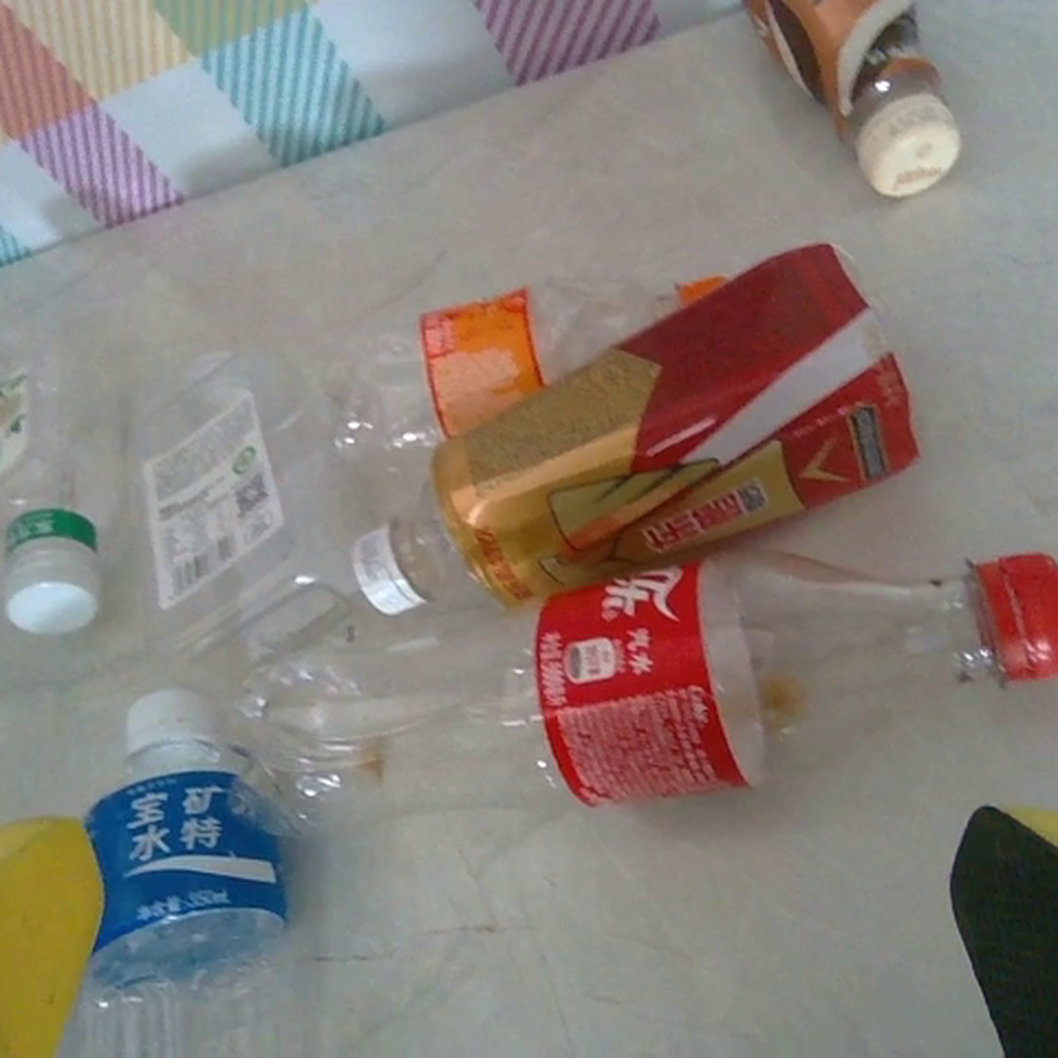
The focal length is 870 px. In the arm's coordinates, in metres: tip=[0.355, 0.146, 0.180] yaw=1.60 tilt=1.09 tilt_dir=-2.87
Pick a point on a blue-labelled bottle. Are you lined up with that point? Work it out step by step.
Blue-labelled bottle: pixel (181, 860)
Where the gripper would land if lowered vertically: (801, 992)
Error right in the picture: about -0.165 m
Error up in the picture: about 0.039 m
Picture right, in the arm's axes = (cos(yaw), sin(yaw)) = (cos(1.60), sin(1.60)) = (-0.029, 1.000)
Picture up, in the arm's axes = (-sin(yaw), cos(yaw)) = (-1.000, -0.029)
Move = error right * picture right + error up * picture up = -0.165 * (-0.029, 1.000) + 0.039 * (-1.000, -0.029) = (-0.034, -0.166) m
Target = tip + move = (0.355, 0.146) + (-0.034, -0.166) = (0.321, -0.020) m
Length of the move = sqrt((-0.034)^2 + (-0.166)^2) = 0.169 m
Lined up (within 0.02 m)? 0.169 >= 0.02, so no
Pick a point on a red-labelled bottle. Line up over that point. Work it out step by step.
Red-labelled bottle: pixel (644, 684)
Where the gripper would land if lowered vertically: (801, 992)
Error right in the picture: about -0.016 m
Error up in the picture: about 0.064 m
Picture right, in the arm's axes = (cos(yaw), sin(yaw)) = (cos(1.60), sin(1.60)) = (-0.029, 1.000)
Picture up, in the arm's axes = (-sin(yaw), cos(yaw)) = (-1.000, -0.029)
Move = error right * picture right + error up * picture up = -0.016 * (-0.029, 1.000) + 0.064 * (-1.000, -0.029) = (-0.064, -0.018) m
Target = tip + move = (0.355, 0.146) + (-0.064, -0.018) = (0.291, 0.128) m
Length of the move = sqrt((-0.064)^2 + (-0.018)^2) = 0.066 m
Lined up before moving (within 0.02 m)? 0.066 >= 0.02, so no
